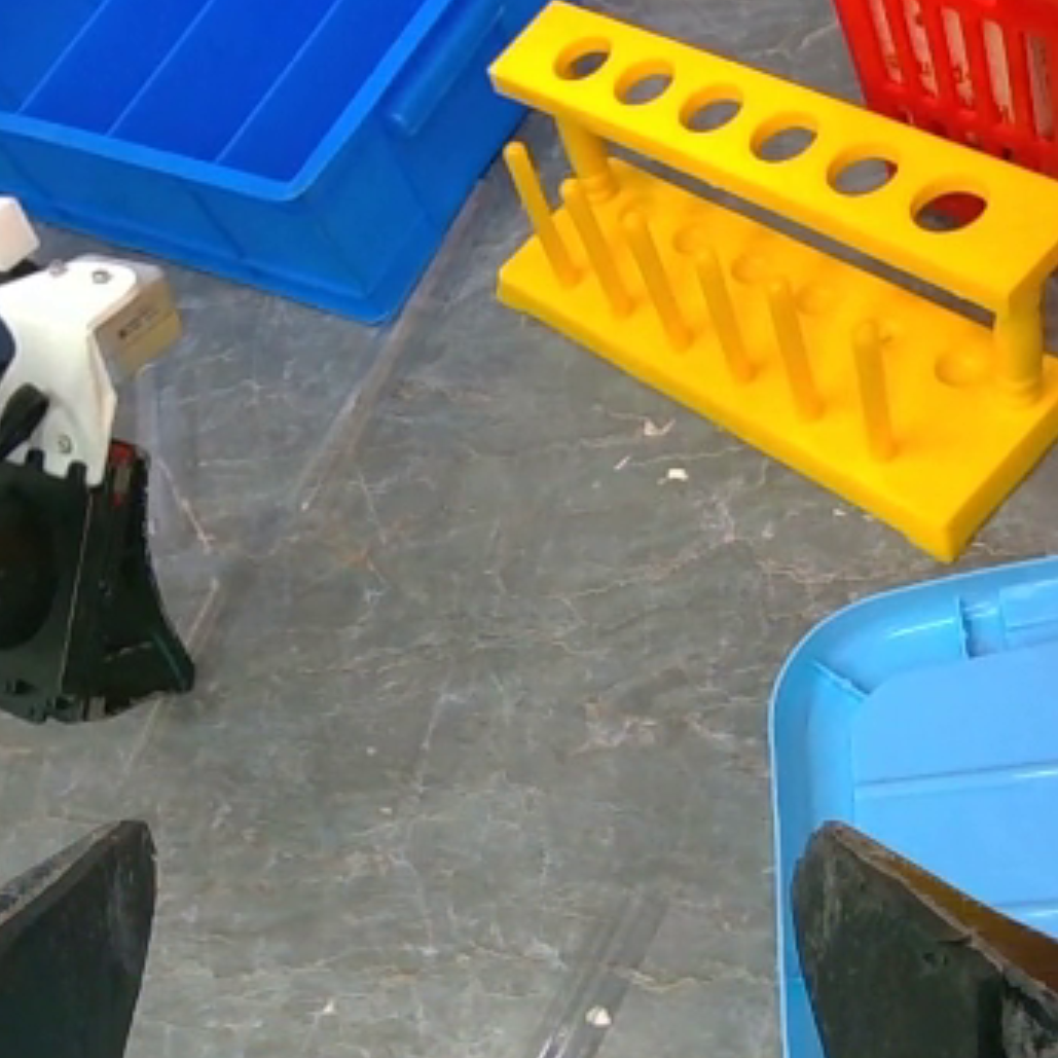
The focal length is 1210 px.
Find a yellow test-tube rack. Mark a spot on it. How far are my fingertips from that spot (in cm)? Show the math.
Where the fingertips would meet: at (468, 850), depth ≈ 14.9 cm
Yellow test-tube rack: at (911, 408), depth ≈ 41.5 cm
Ahead = object depth - fingertip depth = 41.5 - 14.9 = 26.6 cm
Right of the fingertips ≈ 14.9 cm
Down from the fingertips ≈ -12.1 cm
Distance = sqrt(ahead^2 + right^2 + down^2) = sqrt(26.6^2 + 14.9^2 + (-12.1)^2) = 32.8 cm
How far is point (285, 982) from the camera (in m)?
0.434
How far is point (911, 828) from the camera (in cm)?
36.5
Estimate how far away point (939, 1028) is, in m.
0.104
